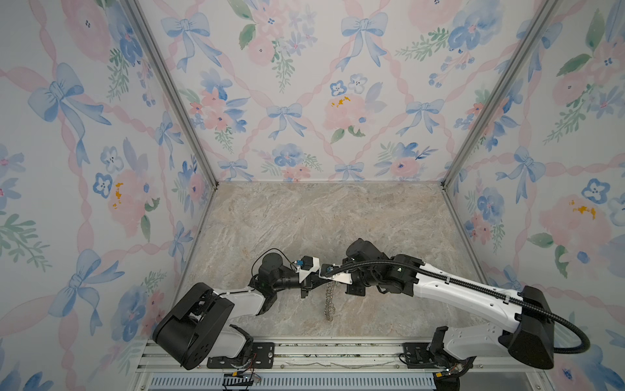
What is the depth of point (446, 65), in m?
0.85
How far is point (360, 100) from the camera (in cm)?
94.9
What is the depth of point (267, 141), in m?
1.08
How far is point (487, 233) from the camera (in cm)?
97.8
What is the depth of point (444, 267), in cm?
95.2
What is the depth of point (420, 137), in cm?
107.4
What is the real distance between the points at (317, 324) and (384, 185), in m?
0.74
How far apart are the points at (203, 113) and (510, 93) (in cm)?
115.3
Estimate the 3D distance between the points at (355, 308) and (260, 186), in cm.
72.3
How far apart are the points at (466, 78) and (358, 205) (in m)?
0.63
